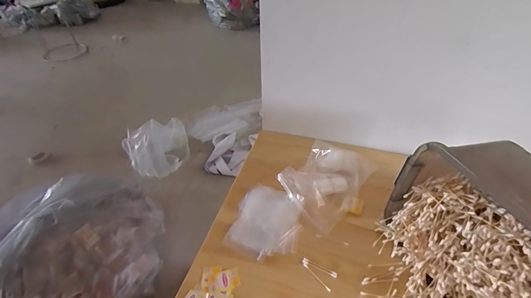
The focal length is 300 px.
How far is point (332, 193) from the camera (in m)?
0.746
